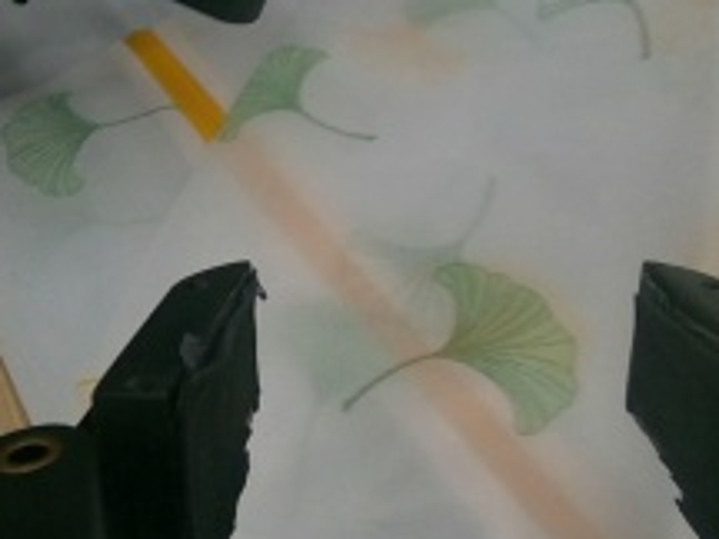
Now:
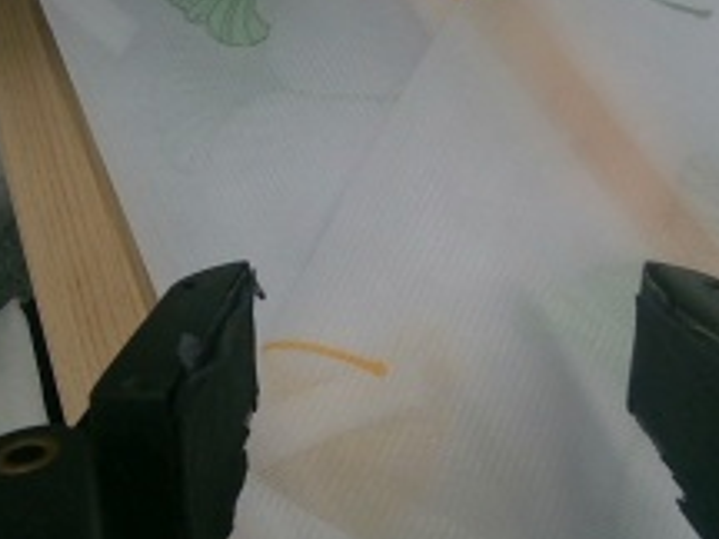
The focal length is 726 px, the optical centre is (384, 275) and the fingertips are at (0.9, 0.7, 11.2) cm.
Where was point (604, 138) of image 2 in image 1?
[302, 224]
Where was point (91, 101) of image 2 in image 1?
out of view
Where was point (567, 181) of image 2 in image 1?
[279, 254]
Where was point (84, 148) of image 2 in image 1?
out of view
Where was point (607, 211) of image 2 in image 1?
[303, 269]
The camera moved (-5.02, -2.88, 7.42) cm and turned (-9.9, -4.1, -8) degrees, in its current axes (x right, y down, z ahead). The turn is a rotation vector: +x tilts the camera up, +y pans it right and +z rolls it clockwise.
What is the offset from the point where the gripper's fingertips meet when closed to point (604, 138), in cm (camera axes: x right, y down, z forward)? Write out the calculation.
Same point in image 1: (302, 224)
Lens distortion: small
With the camera's turn undone = (302, 224) rotated by (9.9, 4.1, 8) degrees = (370, 88)
Disparity in x = 370 - 604 = -234 px
Pixels from centre = 370 - 384 = -14 px
Depth = (focal length × move right - pixels from centre × move ahead) / disparity = (726 × (-5.02) - (-14) × 7.42) / (-234) = (-3644.52 - (-103.88)) / (-234) = -3540.64 / (-234) = 15.1 cm
Right of the camera = (x - centre x) × depth / focal length = (604 - 384) × 15.1 / 726 = 4.6 cm
Down from the camera = (y - centre y) × depth / focal length = (138 - 275) × 15.1 / 726 = -2.8 cm
From the fingertips = (right, down, depth) - fingertips = (4.6, -2.8, 15.1) - (0.9, 0.7, 11.2) = (3.7, -3.5, 3.9) cm
Between the fingers? no
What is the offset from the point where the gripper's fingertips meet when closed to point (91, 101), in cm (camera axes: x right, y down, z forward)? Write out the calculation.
Same point in image 1: out of view, so can't triangulate
Estimated depth ≈ 16.5 cm
Right of the camera = (x - centre x) × depth / focal length = (91 - 384) × 16.5 / 726 = -6.7 cm
Down from the camera = (y - centre y) × depth / focal length = (101 - 275) × 16.5 / 726 = -4.0 cm
From the fingertips = (right, down, depth) - fingertips = (-6.7, -4.0, 16.5) - (0.9, 0.7, 11.2) = (-7.6, -4.7, 5.3) cm
Between the fingers? no
